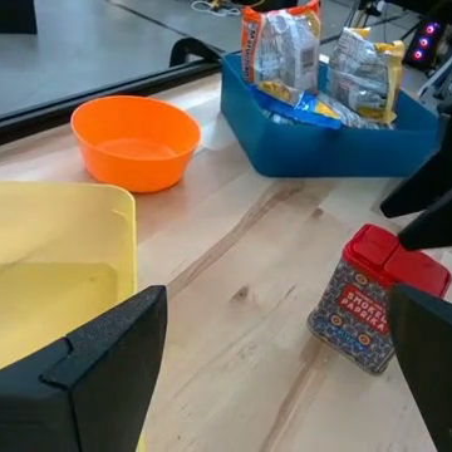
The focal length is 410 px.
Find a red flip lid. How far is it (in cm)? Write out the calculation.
Position in the image: (412, 269)
Opposite edges: (390, 259), (450, 282)
Apparent size = sqrt((450 - 390)^2 + (282 - 259)^2) = 64 px
Real size: about 3.9 cm
Distance = focal length * real size / apparent size = 410 * 3.9 / 64 = 25.0 cm
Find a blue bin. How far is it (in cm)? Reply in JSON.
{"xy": [293, 150], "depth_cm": 43.0}
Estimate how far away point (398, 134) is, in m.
0.453
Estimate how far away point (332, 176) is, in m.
0.477
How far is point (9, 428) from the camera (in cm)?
4.5
